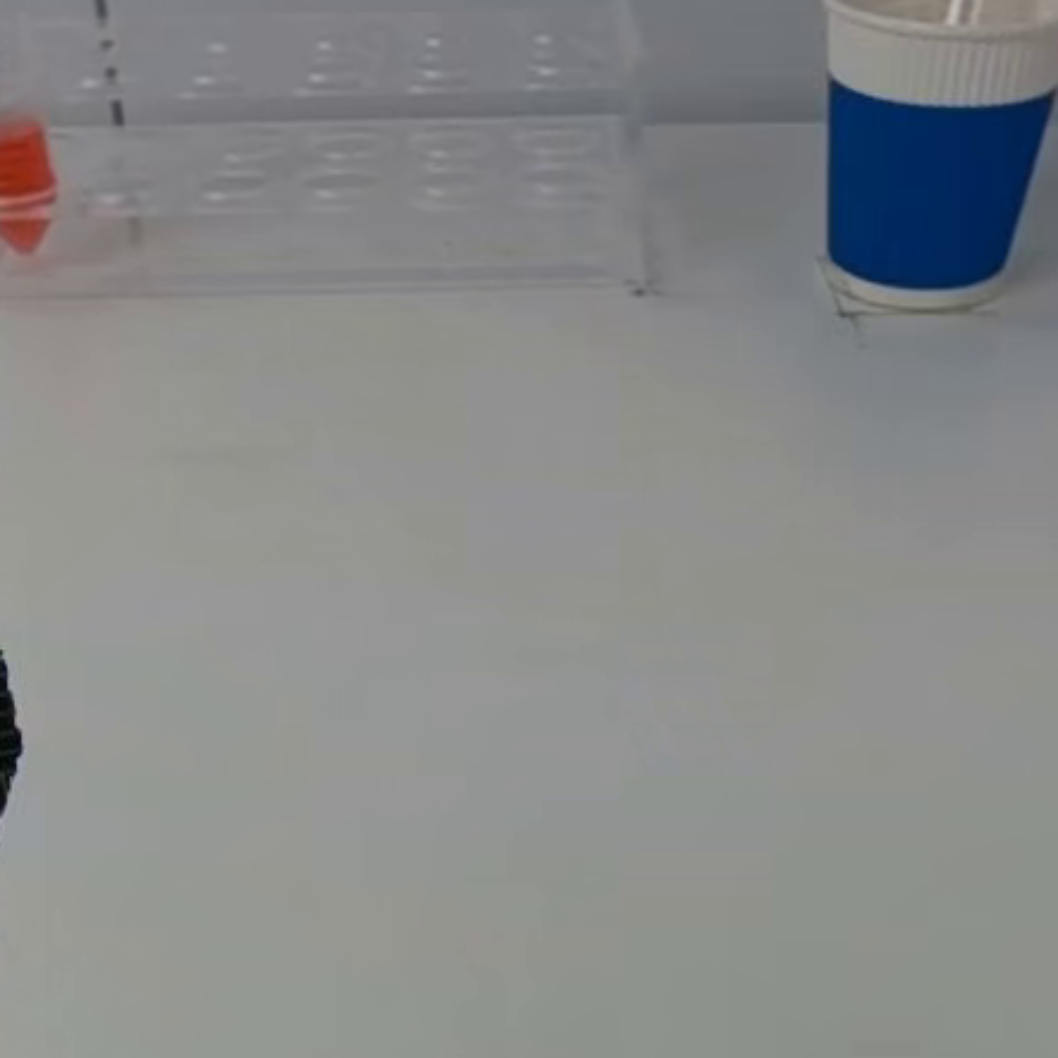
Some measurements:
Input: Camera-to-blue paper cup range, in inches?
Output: 17.8 in
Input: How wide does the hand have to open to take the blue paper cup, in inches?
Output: 2.5 in
